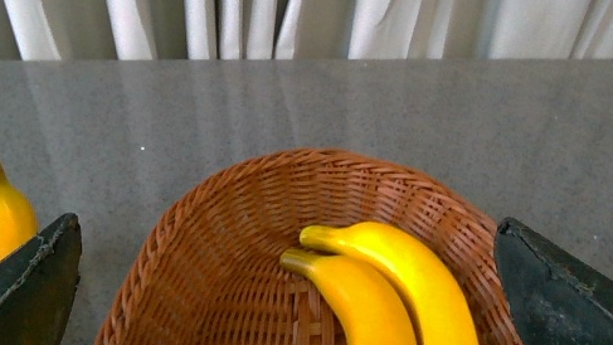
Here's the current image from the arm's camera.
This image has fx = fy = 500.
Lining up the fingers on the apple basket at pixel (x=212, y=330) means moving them 3.1 centimeters left and 21.5 centimeters down.
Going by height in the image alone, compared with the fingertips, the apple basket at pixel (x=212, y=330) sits lower.
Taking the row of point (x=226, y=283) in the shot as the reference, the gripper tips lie above it.
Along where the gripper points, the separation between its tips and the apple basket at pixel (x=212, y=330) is 14.0 centimeters.
